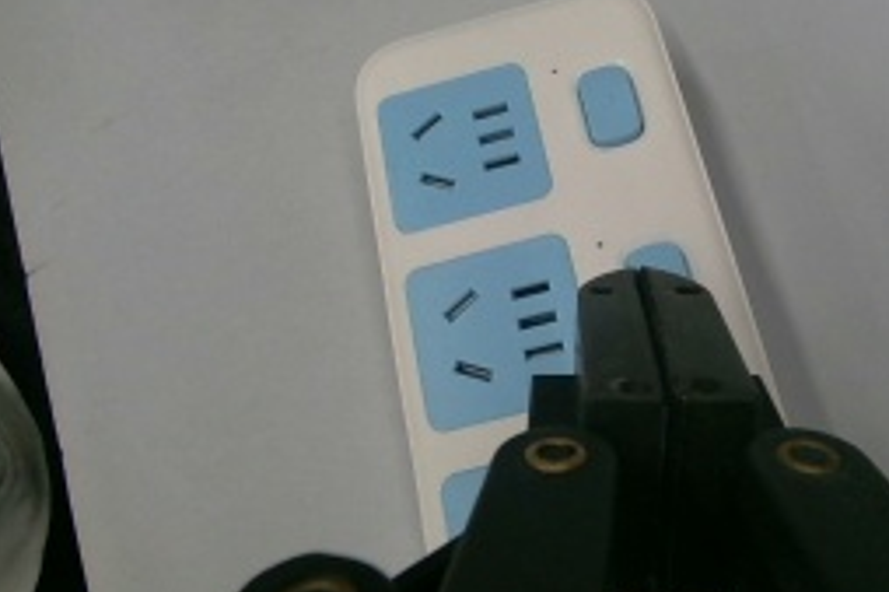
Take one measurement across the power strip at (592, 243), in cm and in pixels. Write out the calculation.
Real size ≈ 7.0 cm
Edges: (387, 302), (717, 208)
Size in pixels = √((717 - 387)² + (302 - 208)²) = 343 px
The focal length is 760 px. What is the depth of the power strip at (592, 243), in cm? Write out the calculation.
Depth = focal length · real size / size in pixels = 760 · 7.0 / 343 = 15.5 cm
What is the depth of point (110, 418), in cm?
18.9
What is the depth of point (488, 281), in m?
0.154
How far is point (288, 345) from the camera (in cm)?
18.8
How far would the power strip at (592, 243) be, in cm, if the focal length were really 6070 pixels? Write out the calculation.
Depth = focal length · real size / size in pixels = 6070 · 7.0 / 343 = 123.9 cm
